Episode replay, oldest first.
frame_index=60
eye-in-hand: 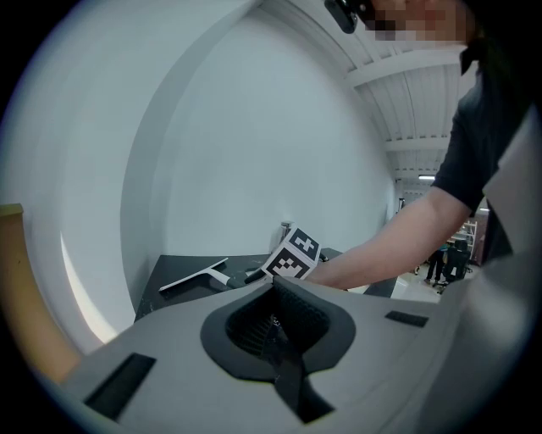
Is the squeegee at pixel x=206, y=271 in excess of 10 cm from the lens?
yes
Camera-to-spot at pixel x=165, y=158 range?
32.6 cm
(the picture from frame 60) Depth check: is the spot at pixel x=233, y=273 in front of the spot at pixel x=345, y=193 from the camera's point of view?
yes
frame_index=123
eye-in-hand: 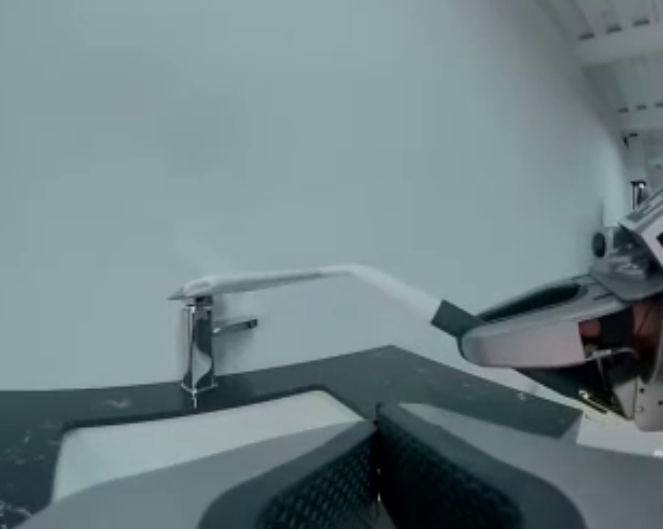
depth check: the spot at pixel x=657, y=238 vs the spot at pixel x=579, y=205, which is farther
the spot at pixel x=579, y=205
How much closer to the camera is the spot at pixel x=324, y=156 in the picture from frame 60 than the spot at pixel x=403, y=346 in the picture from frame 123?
13.2 cm
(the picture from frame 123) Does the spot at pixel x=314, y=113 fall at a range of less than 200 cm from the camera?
yes
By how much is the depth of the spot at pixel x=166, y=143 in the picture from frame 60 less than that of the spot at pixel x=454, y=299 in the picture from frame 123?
69.5 cm
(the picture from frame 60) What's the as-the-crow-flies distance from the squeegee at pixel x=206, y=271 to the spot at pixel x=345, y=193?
108.9 cm
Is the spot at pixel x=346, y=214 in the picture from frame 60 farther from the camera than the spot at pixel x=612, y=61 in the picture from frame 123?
no
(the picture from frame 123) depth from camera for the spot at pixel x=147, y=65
49.6 cm
